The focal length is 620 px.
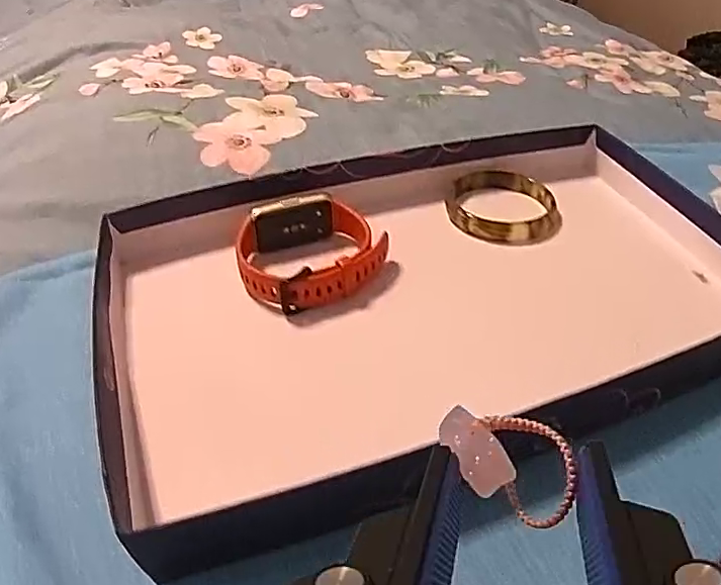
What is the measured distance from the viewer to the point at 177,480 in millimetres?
213

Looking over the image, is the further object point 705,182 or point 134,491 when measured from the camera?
point 705,182

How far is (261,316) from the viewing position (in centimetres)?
27.9

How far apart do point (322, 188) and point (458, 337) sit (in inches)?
4.68

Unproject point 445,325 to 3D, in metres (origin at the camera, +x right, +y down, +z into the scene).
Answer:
(0.037, 0.014, 0.270)

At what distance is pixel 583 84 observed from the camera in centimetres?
76.6

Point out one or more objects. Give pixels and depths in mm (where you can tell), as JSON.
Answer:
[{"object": "navy tray", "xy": [306, 422], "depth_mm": 232}, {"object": "orange watch", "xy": [311, 256]}, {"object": "pink braided bracelet", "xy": [509, 468]}, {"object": "gold bangle", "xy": [504, 205]}]

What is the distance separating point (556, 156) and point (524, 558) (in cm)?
26.0

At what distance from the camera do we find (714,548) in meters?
0.174

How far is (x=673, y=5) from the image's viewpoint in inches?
74.51

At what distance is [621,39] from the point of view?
0.957m

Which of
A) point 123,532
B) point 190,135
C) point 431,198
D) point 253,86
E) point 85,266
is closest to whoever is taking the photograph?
point 123,532

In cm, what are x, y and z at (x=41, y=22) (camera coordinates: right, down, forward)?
(-61.5, -47.8, 96.1)

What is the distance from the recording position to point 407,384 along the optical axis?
0.244m

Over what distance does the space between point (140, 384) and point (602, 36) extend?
0.982m

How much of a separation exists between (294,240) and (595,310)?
0.496 ft

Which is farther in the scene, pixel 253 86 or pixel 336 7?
pixel 336 7

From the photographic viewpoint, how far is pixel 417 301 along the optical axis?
0.283 meters
